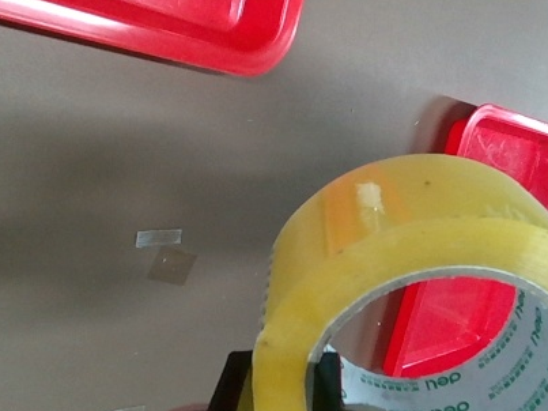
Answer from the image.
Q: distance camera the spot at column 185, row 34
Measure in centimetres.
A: 30.0 cm
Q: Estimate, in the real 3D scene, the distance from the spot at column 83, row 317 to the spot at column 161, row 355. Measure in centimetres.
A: 7.3 cm
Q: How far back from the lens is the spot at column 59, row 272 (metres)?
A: 0.323 m
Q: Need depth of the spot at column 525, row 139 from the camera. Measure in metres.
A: 0.650 m
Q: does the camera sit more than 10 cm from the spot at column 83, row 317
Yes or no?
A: yes
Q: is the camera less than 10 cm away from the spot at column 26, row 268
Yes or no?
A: no
